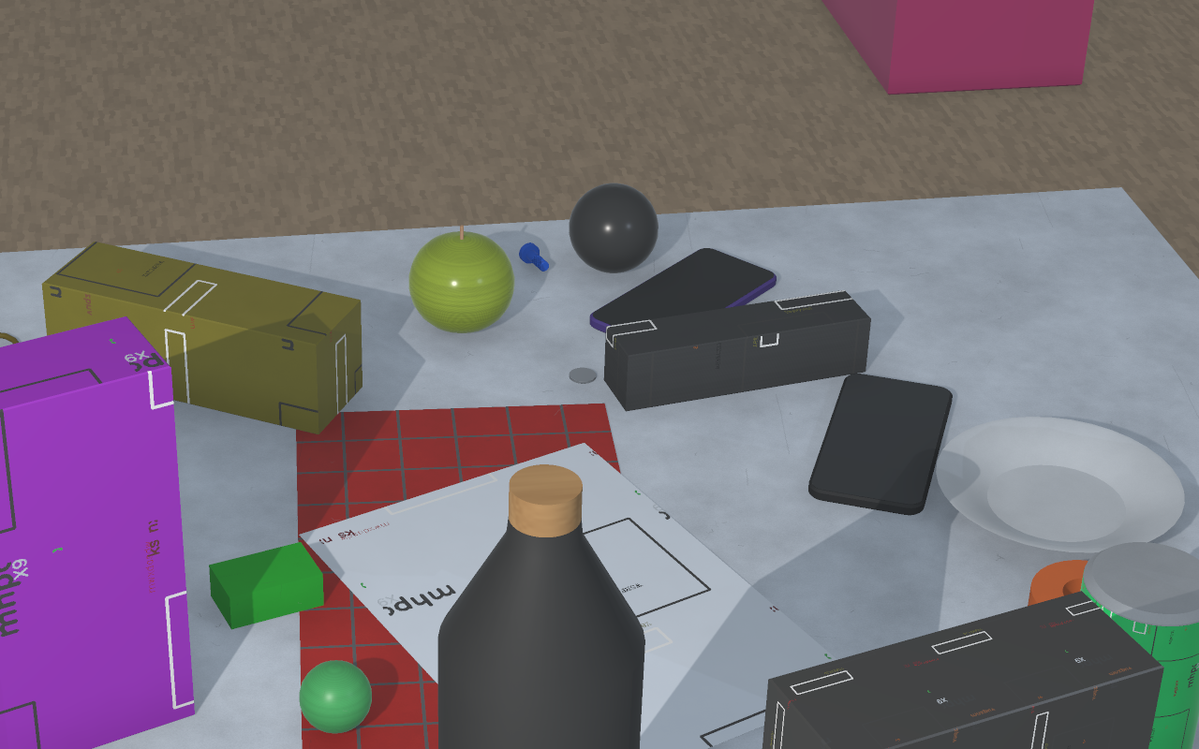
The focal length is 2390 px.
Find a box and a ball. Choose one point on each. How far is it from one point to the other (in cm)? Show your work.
Box: pixel (221, 332), depth ≈ 156.4 cm
Ball: pixel (614, 227), depth ≈ 174.1 cm
Gap across the image ≈ 27.0 cm
Depth gap = 174.1 − 156.4 = 17.7 cm
Total distance = √(gap across the image² + depth gap²) = √(27.0² + 17.7²) = 32.3 cm
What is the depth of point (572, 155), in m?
4.062
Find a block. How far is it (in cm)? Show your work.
Location: (266, 585)
Opposite edges: (213, 599), (320, 571)
Apparent span = √((320 − 213)² + (599 − 571)²) = 111 px
Actual span ≈ 6.5 cm
Distance from the camera = focal length × actual span ÷ apparent span = 2390 × 6.5 ÷ 111 = 140.0 cm
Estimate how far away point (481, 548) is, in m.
1.471
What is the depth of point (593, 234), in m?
1.745
